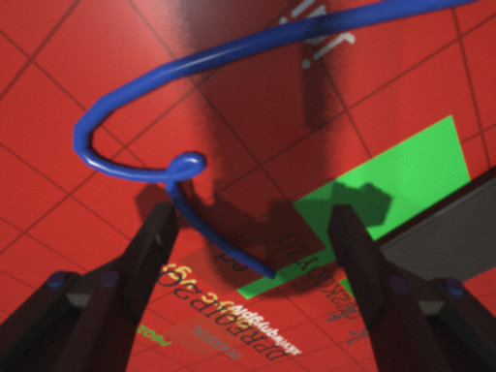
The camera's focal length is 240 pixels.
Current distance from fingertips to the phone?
~120 mm

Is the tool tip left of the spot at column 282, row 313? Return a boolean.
true

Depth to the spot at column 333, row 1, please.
~90 mm

